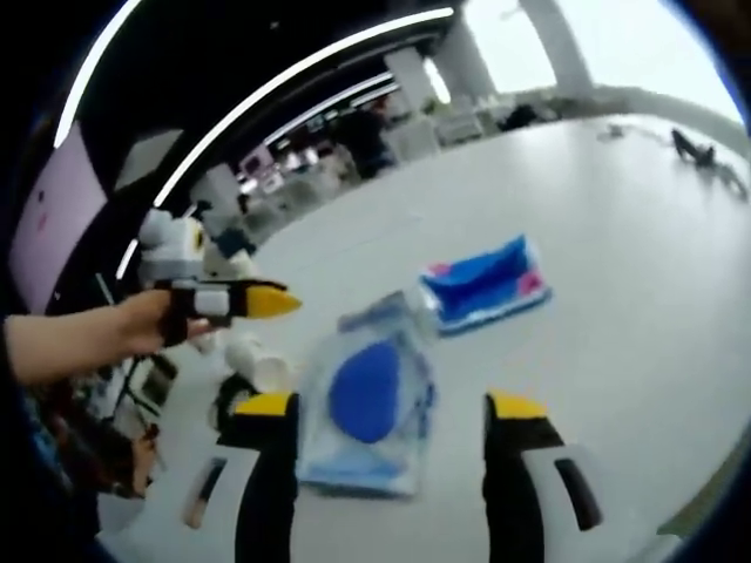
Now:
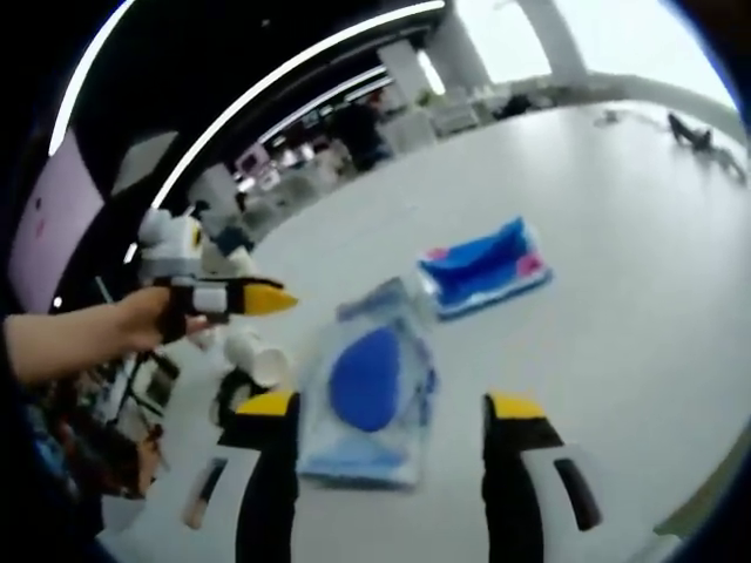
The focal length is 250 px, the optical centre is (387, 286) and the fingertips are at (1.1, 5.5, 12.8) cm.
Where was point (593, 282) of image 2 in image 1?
[592, 300]
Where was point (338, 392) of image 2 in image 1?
[338, 403]
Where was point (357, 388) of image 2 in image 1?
[357, 400]
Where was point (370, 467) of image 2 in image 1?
[368, 477]
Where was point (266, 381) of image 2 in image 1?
[266, 388]
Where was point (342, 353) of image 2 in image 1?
[342, 365]
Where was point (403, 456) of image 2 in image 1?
[401, 467]
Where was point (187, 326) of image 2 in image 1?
[188, 330]
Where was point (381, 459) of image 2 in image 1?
[379, 469]
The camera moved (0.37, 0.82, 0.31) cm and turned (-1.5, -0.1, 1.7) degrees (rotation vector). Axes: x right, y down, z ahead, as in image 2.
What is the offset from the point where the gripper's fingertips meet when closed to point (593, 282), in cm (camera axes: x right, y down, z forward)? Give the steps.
Same point in image 1: (592, 300)
Lens distortion: too large to triangulate
Depth by eye ~ 18.7 cm
Right of the camera ~ 20.6 cm
Down from the camera ~ -0.4 cm
Offset = (right, down, depth) - fingertips = (20.6, -0.4, 18.7) - (1.1, 5.5, 12.8) = (19.5, -5.9, 5.9) cm
Between the fingers? no
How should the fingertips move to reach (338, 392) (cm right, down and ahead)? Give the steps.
Same point in image 1: (338, 403)
Lens distortion: small
Corrected for the turn = (338, 403) rotated by (1.5, 0.1, -1.7) degrees = (342, 396)
Parallax in x = 342 - 338 = 4 px, too small to triangulate
Depth by eye ~ 22.5 cm
Right of the camera ~ -4.7 cm
Down from the camera ~ 10.4 cm
Offset = (right, down, depth) - fingertips = (-4.7, 10.4, 22.5) - (1.1, 5.5, 12.8) = (-5.8, 4.9, 9.7) cm
Between the fingers? no
